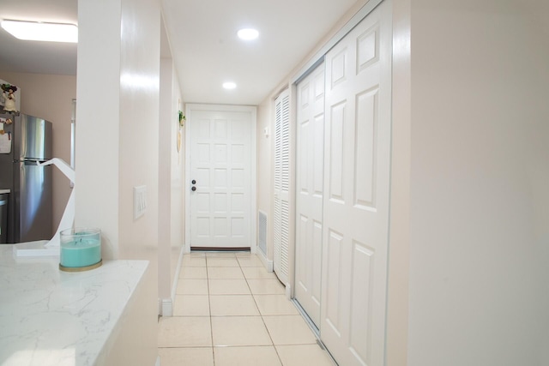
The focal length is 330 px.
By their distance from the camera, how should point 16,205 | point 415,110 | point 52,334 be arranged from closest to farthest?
point 52,334 < point 415,110 < point 16,205

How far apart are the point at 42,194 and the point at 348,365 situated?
1962mm

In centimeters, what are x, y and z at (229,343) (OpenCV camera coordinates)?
(-33, 116, 239)

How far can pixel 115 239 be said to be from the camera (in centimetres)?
109

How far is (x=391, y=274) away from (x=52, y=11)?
245 cm

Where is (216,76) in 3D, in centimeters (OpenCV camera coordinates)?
(-62, -114, 355)

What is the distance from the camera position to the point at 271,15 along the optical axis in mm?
2135

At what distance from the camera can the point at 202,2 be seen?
1982mm

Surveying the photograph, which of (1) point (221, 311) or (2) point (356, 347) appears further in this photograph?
(1) point (221, 311)

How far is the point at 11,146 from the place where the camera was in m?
1.61

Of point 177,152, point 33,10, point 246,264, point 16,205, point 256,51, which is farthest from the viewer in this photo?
point 246,264

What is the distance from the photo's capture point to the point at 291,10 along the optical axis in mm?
2055

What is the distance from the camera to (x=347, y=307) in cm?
199

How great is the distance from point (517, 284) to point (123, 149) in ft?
5.54

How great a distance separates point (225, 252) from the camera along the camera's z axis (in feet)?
16.9

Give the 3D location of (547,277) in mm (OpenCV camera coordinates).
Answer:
(1202, 415, 1457)

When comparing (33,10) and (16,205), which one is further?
(33,10)

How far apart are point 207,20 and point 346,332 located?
7.18 feet

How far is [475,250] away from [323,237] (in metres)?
1.13

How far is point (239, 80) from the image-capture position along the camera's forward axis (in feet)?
12.0

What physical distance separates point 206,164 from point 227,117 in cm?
79

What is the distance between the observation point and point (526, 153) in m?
1.42

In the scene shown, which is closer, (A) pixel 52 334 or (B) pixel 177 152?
(A) pixel 52 334
